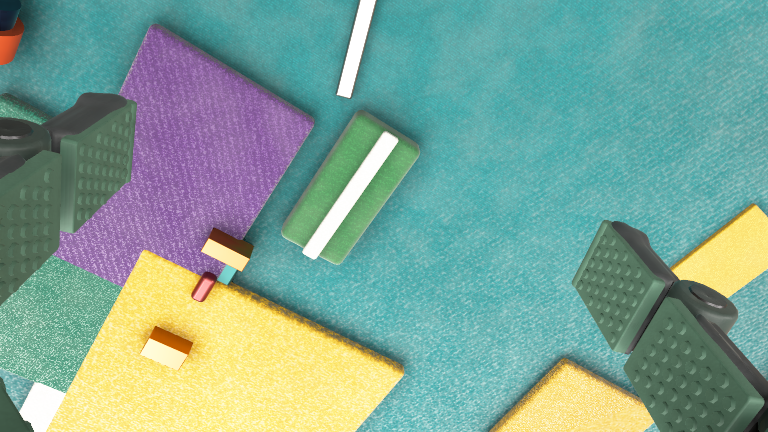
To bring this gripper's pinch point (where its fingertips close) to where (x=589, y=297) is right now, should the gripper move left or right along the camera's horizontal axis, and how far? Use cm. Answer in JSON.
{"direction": "right", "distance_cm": 6.5}

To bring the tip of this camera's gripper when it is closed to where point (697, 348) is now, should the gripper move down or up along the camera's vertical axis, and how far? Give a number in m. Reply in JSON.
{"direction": "down", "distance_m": 0.034}

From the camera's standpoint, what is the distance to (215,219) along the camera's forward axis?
633 mm

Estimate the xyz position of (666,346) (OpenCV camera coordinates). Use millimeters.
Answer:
(67, 31, 135)

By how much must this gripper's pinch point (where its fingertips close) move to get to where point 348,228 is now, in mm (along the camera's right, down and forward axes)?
(-36, 19, 465)

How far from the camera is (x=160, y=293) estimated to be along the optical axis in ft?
2.210

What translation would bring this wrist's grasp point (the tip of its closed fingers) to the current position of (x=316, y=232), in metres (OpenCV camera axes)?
(-0.071, 0.023, 0.458)

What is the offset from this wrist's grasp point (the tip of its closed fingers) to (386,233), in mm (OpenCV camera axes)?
(6, 25, 502)

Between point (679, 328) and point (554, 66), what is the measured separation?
502mm

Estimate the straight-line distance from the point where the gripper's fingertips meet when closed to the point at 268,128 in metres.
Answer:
0.440

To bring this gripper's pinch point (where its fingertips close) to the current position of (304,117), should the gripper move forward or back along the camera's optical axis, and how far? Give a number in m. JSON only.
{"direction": "forward", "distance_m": 0.414}

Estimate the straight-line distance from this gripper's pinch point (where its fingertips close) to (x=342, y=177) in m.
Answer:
0.440

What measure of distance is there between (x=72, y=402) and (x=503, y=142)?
639 mm

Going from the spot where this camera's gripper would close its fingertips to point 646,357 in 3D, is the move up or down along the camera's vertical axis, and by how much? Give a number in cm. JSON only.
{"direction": "down", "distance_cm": 4.0}

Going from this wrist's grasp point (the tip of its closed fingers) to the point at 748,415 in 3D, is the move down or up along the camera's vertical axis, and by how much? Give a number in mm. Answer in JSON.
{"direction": "down", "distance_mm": 44}

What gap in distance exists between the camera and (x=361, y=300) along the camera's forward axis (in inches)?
28.15

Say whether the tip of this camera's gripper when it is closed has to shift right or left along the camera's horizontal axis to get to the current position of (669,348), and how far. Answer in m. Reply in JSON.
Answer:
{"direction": "right", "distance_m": 0.070}

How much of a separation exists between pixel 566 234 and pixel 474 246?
0.110 m

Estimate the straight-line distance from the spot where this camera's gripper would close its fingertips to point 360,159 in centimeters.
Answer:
43.2

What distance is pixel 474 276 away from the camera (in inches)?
27.70
